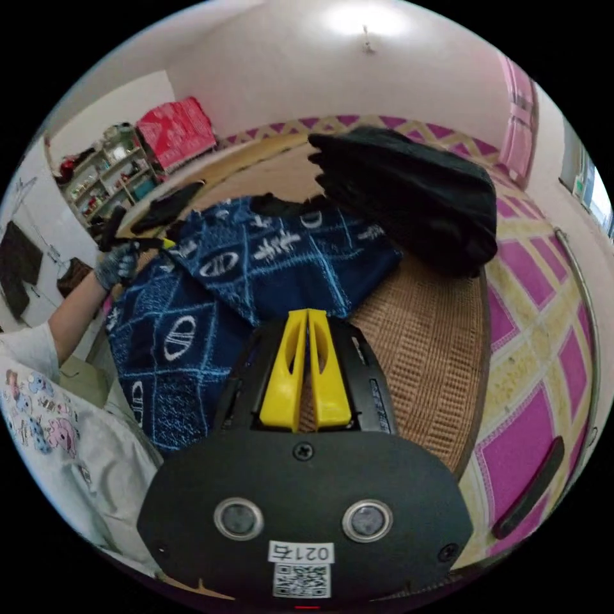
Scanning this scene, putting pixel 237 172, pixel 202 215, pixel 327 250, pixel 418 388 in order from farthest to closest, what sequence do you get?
pixel 237 172, pixel 202 215, pixel 327 250, pixel 418 388

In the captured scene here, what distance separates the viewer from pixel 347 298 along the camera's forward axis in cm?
23.1

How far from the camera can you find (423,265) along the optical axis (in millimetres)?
259

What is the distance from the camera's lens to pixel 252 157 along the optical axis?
0.830 m

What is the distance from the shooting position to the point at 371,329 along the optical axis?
22.0 centimetres

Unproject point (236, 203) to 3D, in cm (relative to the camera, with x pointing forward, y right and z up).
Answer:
(41.2, -19.4, 29.3)

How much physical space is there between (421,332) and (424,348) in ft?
0.072

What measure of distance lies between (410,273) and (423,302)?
0.053 meters

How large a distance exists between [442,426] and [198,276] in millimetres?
435

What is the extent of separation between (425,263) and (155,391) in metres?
0.483

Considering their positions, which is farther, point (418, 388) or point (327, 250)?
point (327, 250)

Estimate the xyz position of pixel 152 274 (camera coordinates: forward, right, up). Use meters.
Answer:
(0.343, -0.391, 0.092)

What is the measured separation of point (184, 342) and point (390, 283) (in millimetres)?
328

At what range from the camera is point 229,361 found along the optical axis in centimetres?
21.6

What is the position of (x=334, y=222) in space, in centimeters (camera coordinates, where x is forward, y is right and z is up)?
(30.7, 4.8, 16.4)

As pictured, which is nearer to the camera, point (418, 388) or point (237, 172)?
point (418, 388)

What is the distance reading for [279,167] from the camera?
59.4 cm

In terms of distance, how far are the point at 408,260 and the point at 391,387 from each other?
0.204m

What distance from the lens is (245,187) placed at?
0.523 metres

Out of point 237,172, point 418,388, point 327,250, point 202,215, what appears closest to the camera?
point 418,388

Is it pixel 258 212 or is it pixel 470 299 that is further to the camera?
pixel 258 212

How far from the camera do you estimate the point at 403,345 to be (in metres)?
0.204

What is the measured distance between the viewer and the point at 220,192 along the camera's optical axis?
55.1 cm
